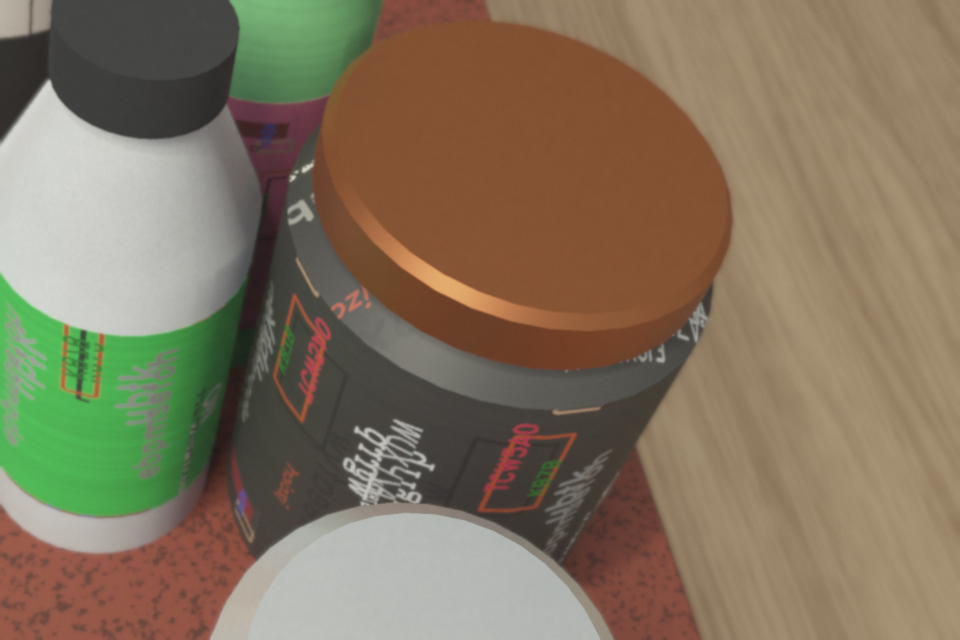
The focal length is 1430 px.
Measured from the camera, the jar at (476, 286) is 9.2 inches away.
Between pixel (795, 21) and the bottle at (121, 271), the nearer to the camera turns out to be the bottle at (121, 271).
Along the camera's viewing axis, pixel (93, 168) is 9.3 inches out.
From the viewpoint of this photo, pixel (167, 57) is 8.9 inches away.
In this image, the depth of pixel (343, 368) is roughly 10.0 inches.
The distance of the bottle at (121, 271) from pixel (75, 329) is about 0.7 inches.
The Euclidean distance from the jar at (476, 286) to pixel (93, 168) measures 2.6 inches.
